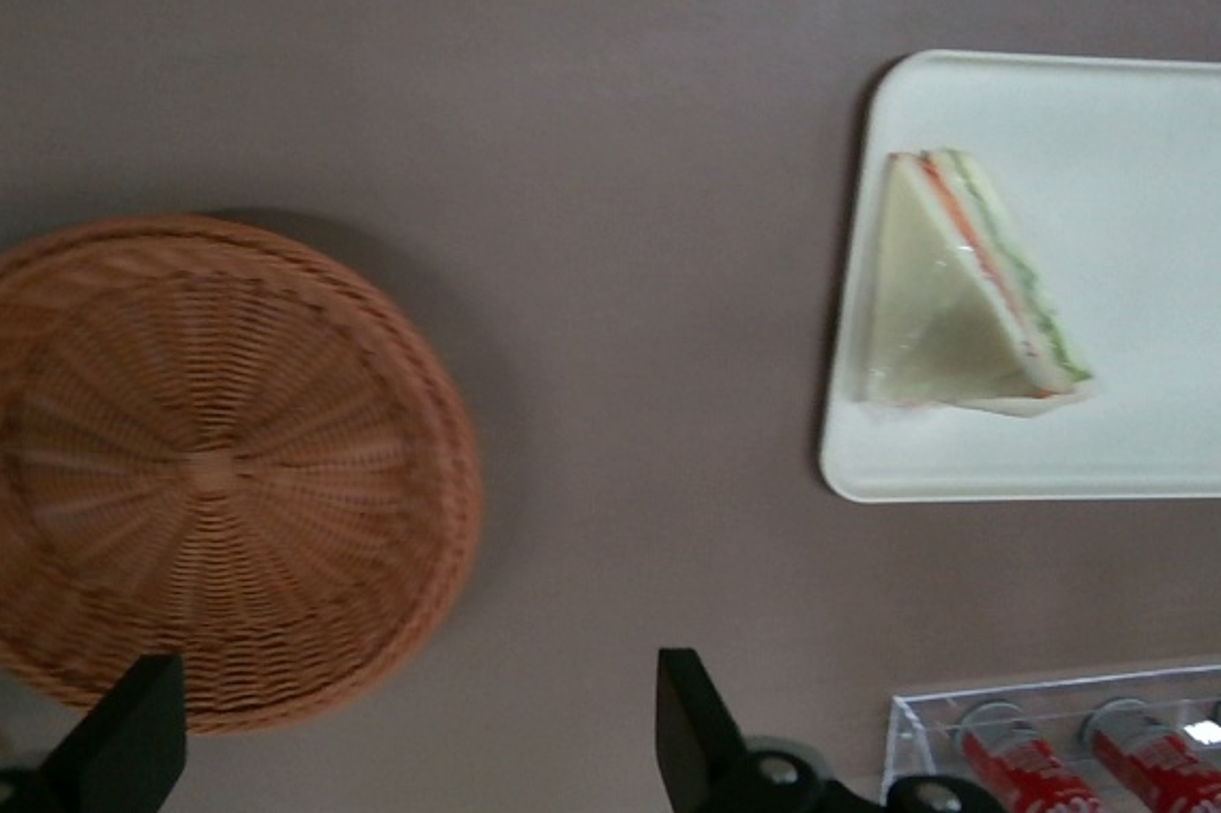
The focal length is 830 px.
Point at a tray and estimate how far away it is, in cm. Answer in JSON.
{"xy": [1114, 432], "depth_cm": 52.5}
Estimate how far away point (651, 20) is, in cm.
43.0
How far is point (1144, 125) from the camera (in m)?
0.470
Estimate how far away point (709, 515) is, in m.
0.516
